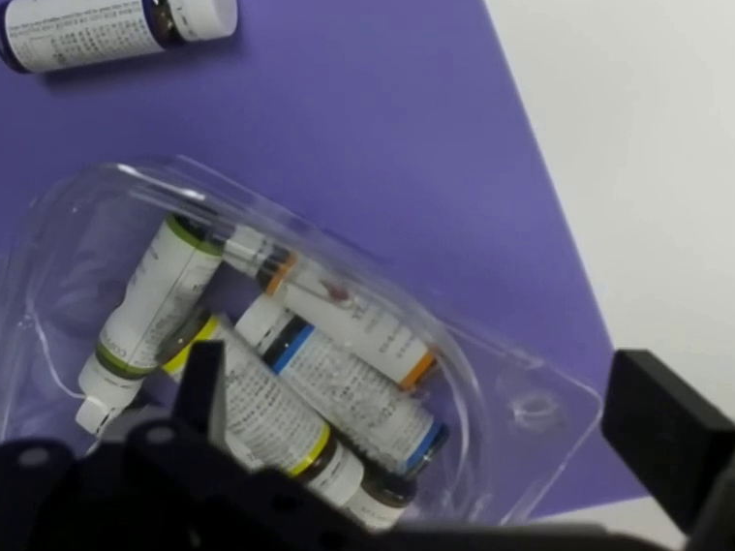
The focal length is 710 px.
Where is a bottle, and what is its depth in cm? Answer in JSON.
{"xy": [353, 395], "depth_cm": 23.7}
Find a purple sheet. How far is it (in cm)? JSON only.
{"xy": [349, 107], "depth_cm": 23.0}
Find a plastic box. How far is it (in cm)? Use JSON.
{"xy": [521, 414], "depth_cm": 18.2}
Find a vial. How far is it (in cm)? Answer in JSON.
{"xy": [130, 15], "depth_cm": 21.6}
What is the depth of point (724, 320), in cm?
21.7
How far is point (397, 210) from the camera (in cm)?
23.6
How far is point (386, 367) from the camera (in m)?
0.23
